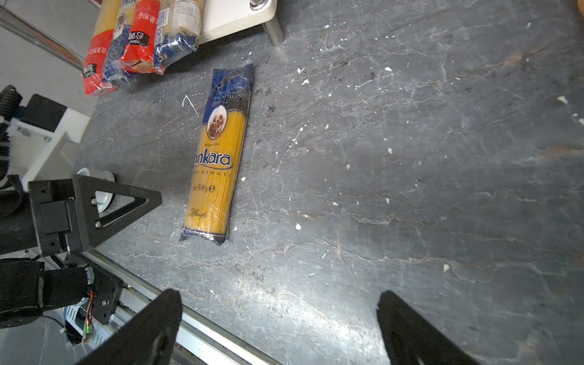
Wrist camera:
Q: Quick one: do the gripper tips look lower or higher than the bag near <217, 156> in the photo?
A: lower
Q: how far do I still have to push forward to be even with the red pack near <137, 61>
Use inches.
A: 12.9 in
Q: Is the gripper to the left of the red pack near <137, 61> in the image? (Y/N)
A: N
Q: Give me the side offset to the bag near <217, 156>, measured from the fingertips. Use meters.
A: left by 0.090 m
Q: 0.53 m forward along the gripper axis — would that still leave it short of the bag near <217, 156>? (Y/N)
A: N
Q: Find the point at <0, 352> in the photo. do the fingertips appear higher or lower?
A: higher
